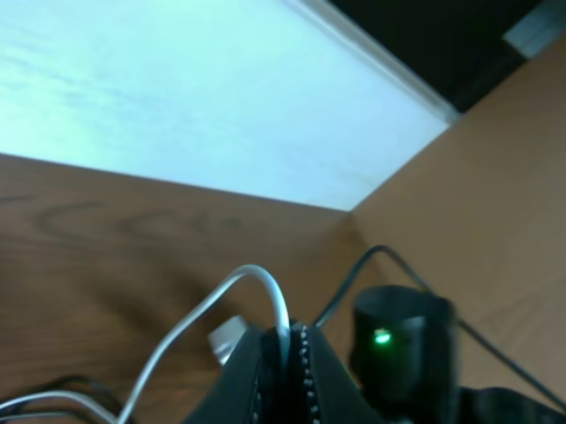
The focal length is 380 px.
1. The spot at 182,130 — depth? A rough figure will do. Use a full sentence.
In camera coordinates, the spot at 182,130 has a depth of 59 cm.
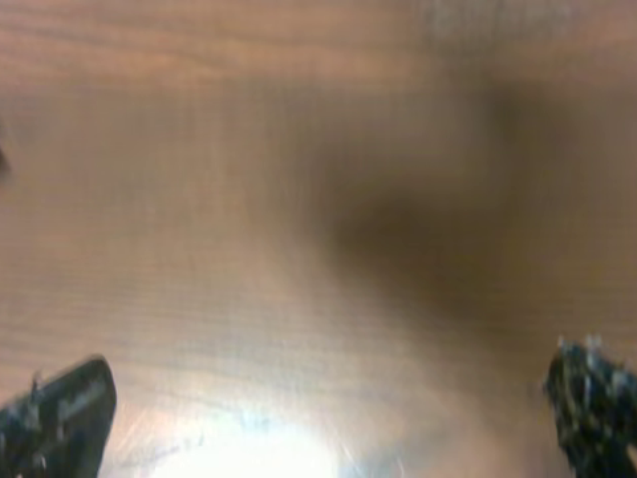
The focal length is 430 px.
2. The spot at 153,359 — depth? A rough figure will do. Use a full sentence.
In camera coordinates, the spot at 153,359 has a depth of 22 cm.
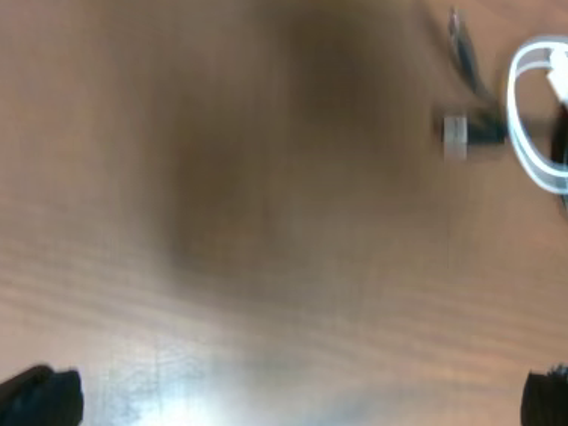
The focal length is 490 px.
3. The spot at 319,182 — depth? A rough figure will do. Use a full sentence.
In camera coordinates, the spot at 319,182 has a depth of 24 cm.
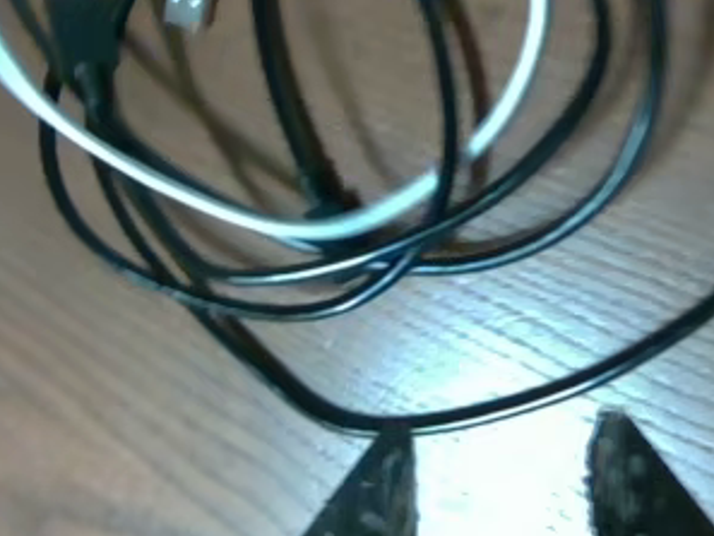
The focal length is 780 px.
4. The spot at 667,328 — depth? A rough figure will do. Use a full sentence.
In camera coordinates, the spot at 667,328 has a depth of 17 cm.
